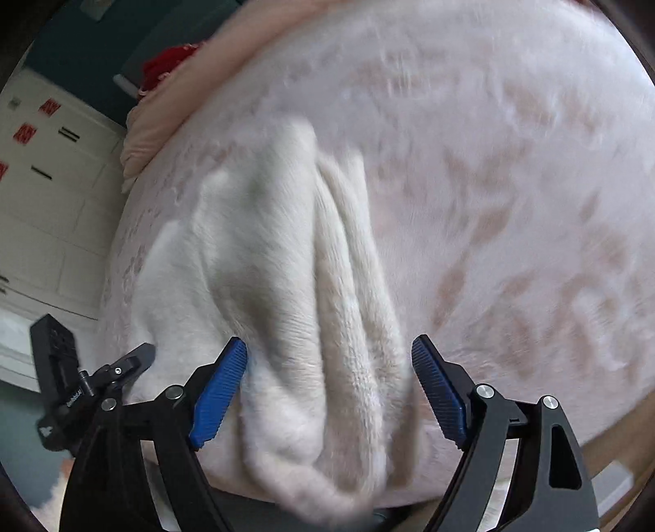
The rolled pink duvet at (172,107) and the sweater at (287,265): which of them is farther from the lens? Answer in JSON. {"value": "rolled pink duvet"}
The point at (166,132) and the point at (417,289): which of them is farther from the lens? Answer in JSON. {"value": "point at (166,132)"}
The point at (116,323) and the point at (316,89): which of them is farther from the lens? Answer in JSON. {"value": "point at (116,323)"}
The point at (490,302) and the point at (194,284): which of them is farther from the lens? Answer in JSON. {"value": "point at (194,284)"}
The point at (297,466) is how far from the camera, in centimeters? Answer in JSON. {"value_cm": 11.0}
